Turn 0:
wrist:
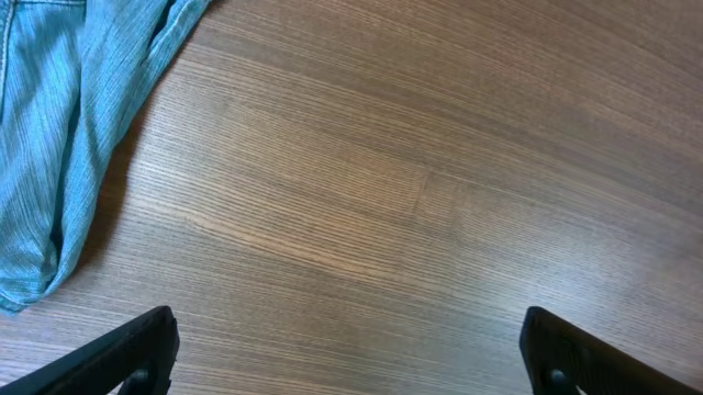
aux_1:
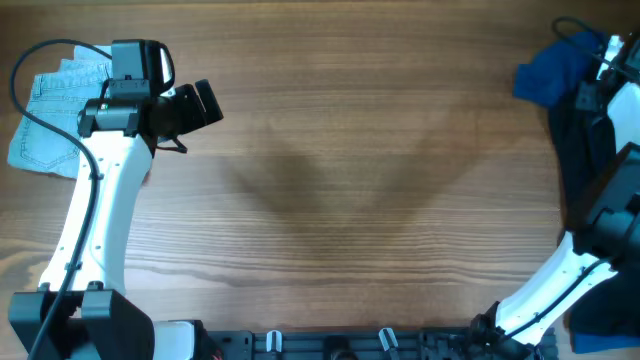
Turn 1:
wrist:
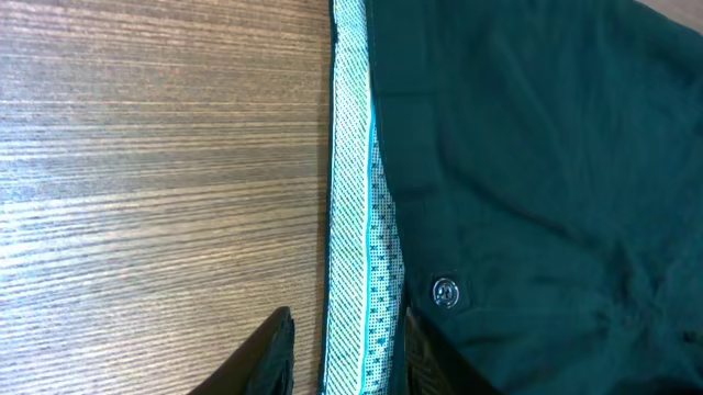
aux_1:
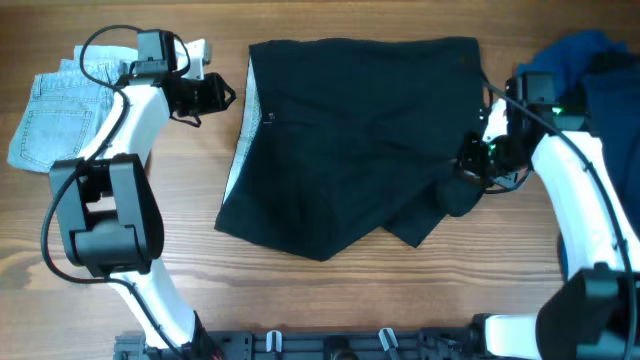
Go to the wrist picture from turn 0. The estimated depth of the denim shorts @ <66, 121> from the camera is 22.1 centimetres.
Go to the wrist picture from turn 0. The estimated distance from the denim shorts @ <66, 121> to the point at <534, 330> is 27.4 centimetres.
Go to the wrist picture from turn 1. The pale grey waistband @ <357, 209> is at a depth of 17.0 centimetres.
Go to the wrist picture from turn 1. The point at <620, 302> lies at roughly 24.3 centimetres from the camera.
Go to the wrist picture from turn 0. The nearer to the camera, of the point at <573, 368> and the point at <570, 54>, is the point at <573, 368>.
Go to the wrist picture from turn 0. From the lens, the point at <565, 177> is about 32.1 centimetres away.
